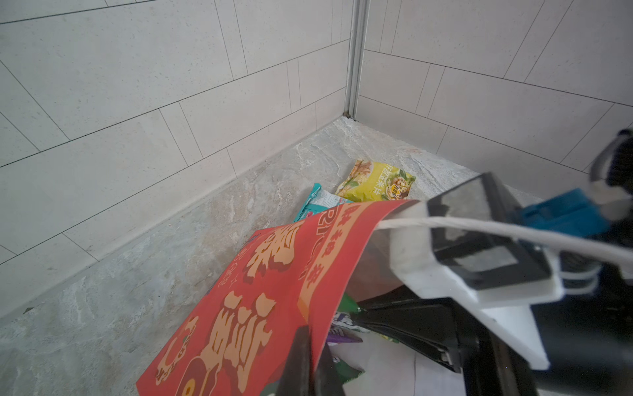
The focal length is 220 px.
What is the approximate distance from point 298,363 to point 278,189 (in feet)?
1.493

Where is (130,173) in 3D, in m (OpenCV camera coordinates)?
(-0.349, -0.057, 0.432)

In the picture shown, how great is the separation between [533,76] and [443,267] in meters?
0.643

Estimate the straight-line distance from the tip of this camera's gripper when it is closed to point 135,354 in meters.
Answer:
0.362

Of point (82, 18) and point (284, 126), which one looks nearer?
point (82, 18)

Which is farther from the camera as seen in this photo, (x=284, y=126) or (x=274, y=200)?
(x=284, y=126)

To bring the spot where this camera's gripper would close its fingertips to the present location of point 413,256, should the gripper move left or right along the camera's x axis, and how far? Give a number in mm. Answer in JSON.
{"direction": "right", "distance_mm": 43}

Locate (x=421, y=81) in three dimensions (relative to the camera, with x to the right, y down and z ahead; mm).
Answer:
(324, -332, 637)

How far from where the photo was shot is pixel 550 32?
430 mm

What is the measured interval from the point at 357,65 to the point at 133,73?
1.897ft

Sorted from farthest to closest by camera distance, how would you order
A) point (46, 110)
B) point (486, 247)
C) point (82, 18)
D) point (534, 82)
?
point (534, 82) → point (46, 110) → point (82, 18) → point (486, 247)

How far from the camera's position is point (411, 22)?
0.583 metres

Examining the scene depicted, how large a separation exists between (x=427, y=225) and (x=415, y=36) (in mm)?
702

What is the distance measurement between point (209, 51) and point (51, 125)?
10.55 inches

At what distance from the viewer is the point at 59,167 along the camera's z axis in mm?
362

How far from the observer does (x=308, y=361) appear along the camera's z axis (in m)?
0.072

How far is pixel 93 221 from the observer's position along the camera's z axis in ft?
1.407

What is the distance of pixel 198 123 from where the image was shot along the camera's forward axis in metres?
0.470

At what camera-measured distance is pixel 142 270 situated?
0.396 metres

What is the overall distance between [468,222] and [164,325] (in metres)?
0.416

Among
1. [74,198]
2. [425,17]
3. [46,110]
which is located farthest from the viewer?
[425,17]

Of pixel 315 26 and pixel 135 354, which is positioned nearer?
pixel 135 354

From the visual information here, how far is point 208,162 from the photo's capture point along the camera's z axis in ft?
1.722

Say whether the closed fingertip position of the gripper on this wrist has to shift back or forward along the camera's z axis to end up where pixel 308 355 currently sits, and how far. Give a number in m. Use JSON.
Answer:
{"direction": "back", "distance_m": 0.021}

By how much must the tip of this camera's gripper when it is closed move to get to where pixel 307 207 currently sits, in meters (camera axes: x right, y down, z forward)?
(-0.004, -0.045, 0.378)

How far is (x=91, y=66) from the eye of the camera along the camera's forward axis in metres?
0.328

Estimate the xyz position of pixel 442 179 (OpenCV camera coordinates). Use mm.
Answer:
(315, -56, 520)
